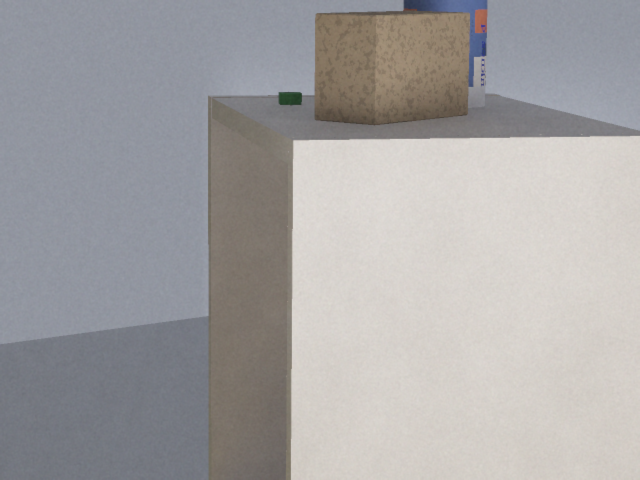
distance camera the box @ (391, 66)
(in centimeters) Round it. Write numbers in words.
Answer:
One hundred twelve centimetres
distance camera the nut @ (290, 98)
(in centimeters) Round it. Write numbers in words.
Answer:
One hundred twenty-six centimetres
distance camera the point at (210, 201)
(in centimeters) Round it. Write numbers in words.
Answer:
One hundred thirty-four centimetres
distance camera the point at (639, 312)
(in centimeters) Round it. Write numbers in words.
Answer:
One hundred seven centimetres
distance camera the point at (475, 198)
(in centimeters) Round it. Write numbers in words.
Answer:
One hundred four centimetres
